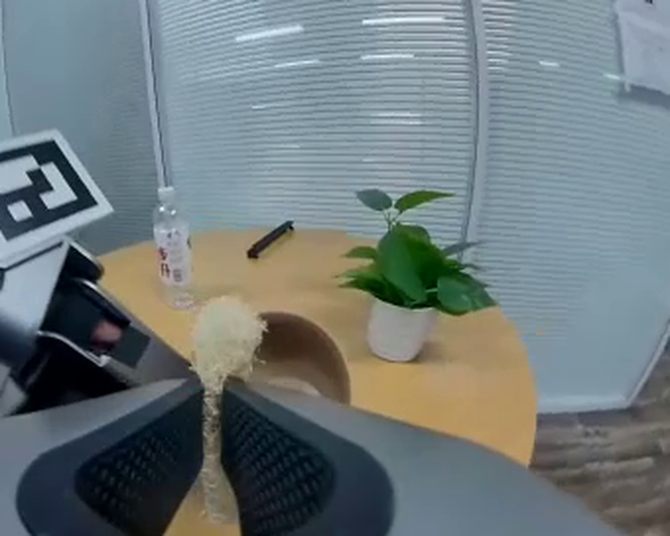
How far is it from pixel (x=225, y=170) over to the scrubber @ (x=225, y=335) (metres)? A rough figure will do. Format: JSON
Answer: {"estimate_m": 1.01}
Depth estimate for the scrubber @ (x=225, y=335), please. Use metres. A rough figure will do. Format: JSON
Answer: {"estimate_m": 0.11}
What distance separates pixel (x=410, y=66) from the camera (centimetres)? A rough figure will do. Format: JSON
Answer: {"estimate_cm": 82}
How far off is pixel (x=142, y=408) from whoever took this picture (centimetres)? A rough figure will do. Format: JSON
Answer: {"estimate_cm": 7}
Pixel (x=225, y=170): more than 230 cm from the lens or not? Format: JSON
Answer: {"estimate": false}
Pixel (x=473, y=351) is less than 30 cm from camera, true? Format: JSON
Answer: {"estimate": false}
